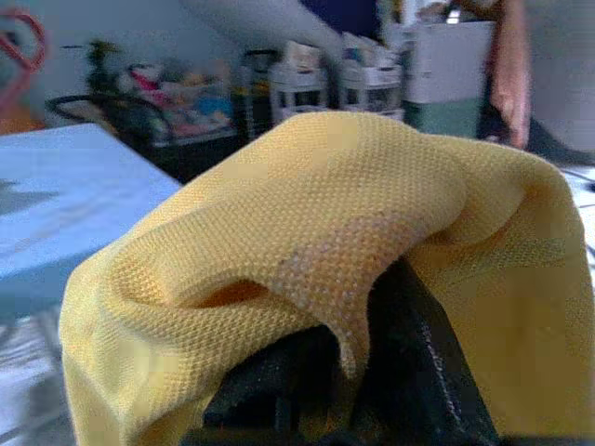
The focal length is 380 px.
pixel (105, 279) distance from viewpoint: 6.8 centimeters
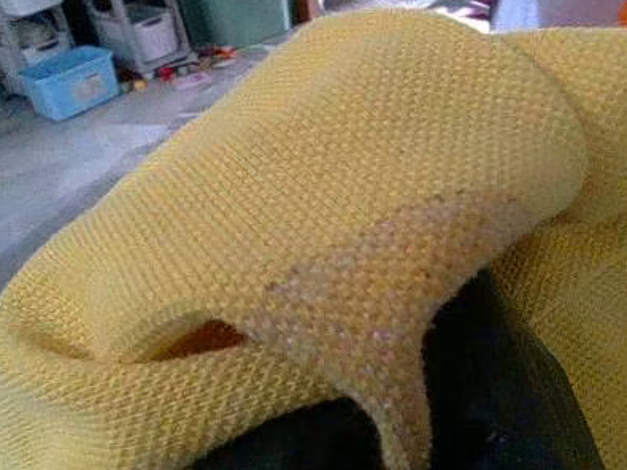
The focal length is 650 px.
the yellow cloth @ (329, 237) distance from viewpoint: 5.8 centimeters
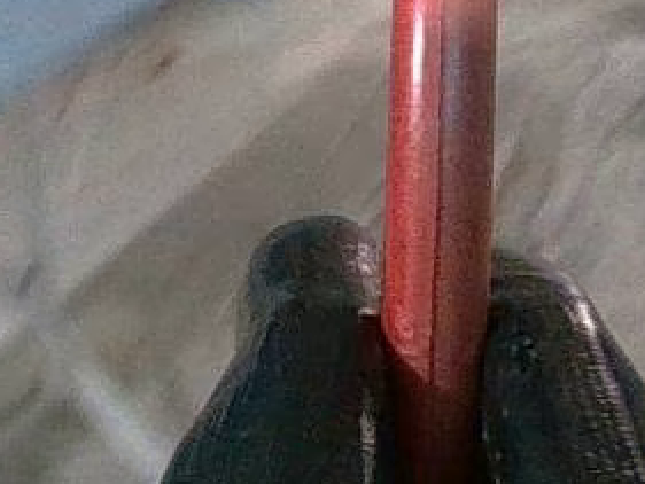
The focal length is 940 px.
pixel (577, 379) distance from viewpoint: 6.6 centimeters
